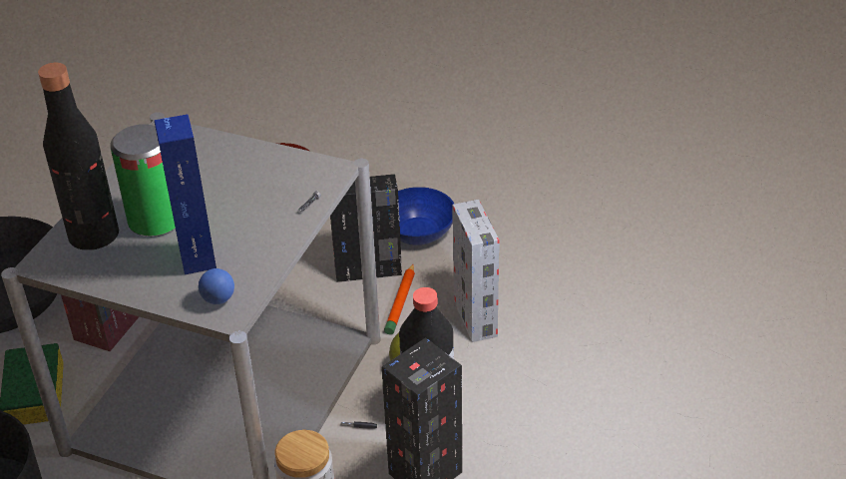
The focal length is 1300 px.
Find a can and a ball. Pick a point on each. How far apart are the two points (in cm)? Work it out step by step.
Can: at (142, 181), depth ≈ 147.4 cm
Ball: at (215, 286), depth ≈ 141.6 cm
Offset across the image ≈ 15.1 cm
Depth offset = 147.4 - 141.6 = 5.8 cm
Distance = √(offset across the image² + depth offset²) = √(15.1² + 5.8²) = 16.2 cm
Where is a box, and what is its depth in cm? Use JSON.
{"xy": [381, 231], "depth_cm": 187.9}
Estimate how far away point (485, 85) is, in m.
2.315
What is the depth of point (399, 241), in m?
1.897
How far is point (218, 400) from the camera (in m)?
1.743
